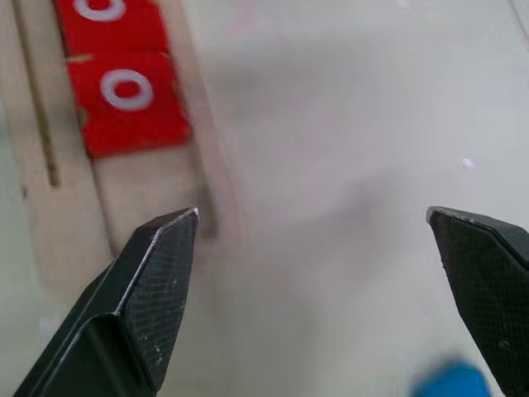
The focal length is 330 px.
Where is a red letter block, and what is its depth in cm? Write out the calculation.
Position in the image: (131, 112)
Edge pixels: (119, 53), (139, 149)
Span in the image = √((139 - 119)² + (149 - 53)²) = 98 px
Real span ≈ 3.2 cm
Distance = focal length × real span / span in the image = 330 × 3.2 / 98 = 10.8 cm
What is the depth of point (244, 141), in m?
0.12
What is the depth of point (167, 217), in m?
0.09
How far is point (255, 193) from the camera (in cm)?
11.7
